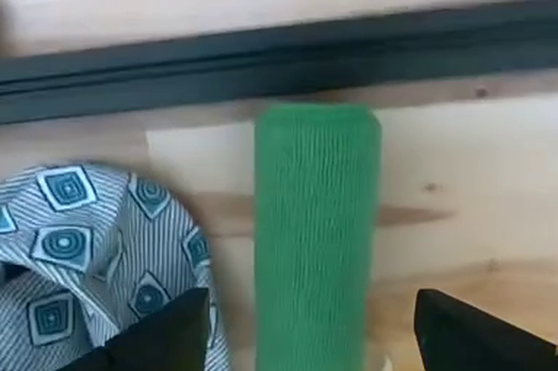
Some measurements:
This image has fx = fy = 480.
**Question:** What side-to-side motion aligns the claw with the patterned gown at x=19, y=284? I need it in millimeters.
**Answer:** 92 left

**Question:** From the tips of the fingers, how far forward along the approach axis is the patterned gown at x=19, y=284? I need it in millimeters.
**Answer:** 42

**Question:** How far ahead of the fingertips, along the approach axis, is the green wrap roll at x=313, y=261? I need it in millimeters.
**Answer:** 32

